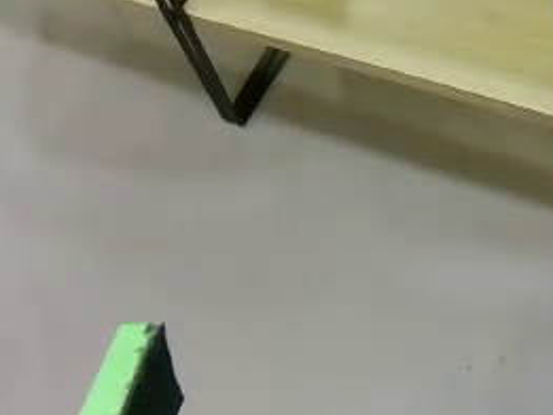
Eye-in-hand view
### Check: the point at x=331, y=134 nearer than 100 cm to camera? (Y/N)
Y.

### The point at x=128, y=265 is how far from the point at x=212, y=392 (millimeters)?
Estimated: 141 mm.

